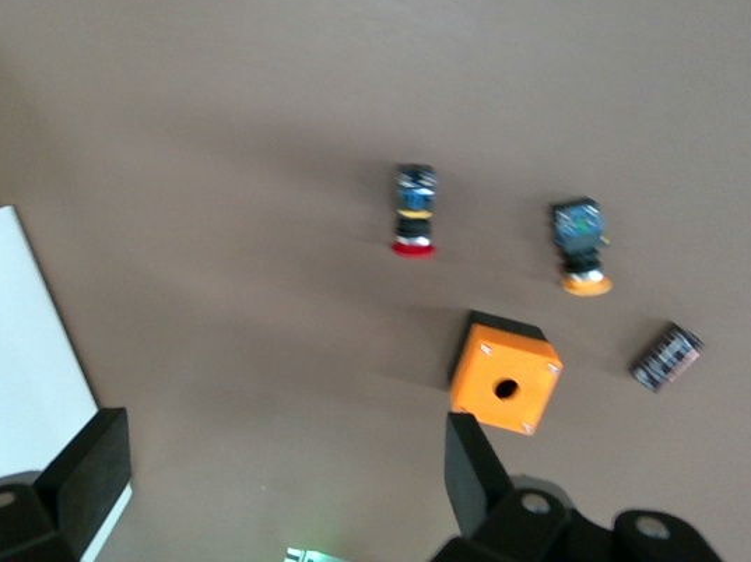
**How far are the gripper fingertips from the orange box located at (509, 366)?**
The fingertips are 35.0 centimeters from the orange box.

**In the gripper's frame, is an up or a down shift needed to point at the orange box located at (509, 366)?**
Go down.

